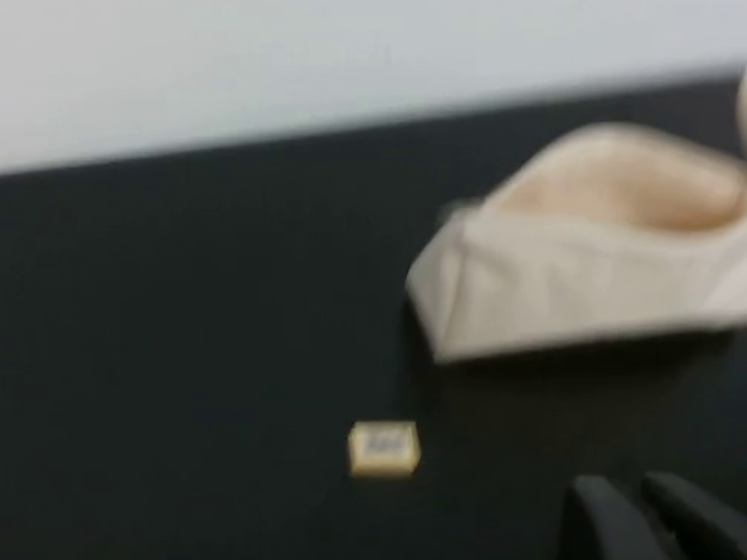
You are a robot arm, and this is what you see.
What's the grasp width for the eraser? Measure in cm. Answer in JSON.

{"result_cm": 3.6}

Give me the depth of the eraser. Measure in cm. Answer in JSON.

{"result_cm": 46.2}

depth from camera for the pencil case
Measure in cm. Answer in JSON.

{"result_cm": 45.5}

